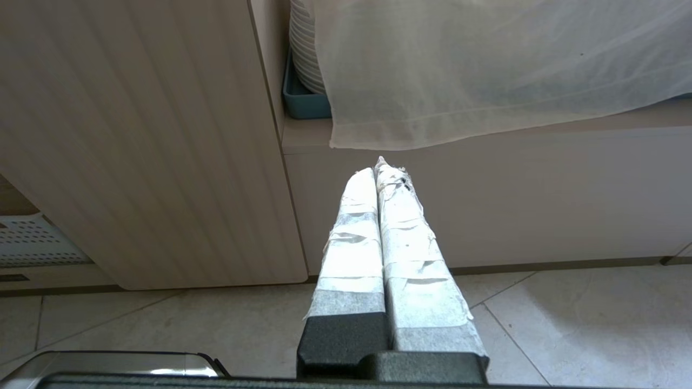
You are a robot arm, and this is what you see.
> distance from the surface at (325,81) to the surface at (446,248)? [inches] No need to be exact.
~16 inches.
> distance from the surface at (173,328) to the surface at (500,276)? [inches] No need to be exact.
~29 inches.
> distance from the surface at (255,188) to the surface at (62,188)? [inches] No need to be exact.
~11 inches.
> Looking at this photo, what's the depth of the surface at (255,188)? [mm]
~537 millimeters.
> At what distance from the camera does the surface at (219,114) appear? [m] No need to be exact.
~0.44 meters.
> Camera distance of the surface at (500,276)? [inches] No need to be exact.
~31 inches.
